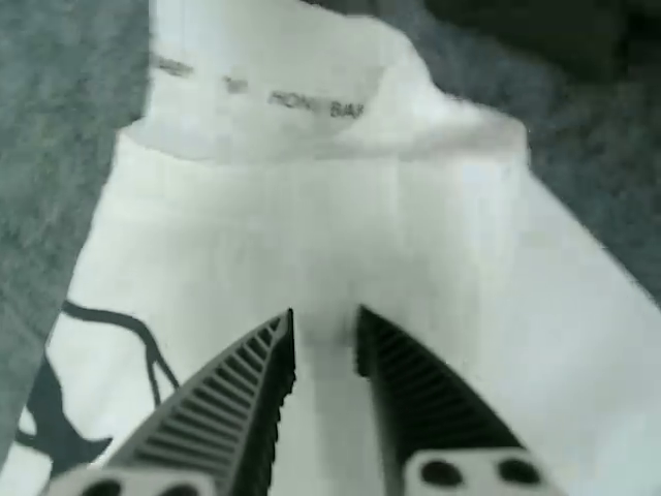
Compute the depth of the white shirt at (x=311, y=217) in camera coordinates. (Unit: mm) Answer in JSON. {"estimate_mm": 147}
I want to know how far the spot at (x=158, y=370) is from the camera. (Unit: mm) Answer in JSON. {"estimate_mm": 160}
Tell me which of the spot at (x=448, y=397) and the spot at (x=565, y=438) sits nearer to the lens. Answer in JSON. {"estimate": "spot at (x=448, y=397)"}
The spot at (x=647, y=422) and the spot at (x=127, y=337): which is further from the camera? Answer in JSON. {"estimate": "spot at (x=127, y=337)"}
Give the depth of the spot at (x=611, y=311) relative to the camera. (Unit: mm) Answer in JSON. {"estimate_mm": 129}
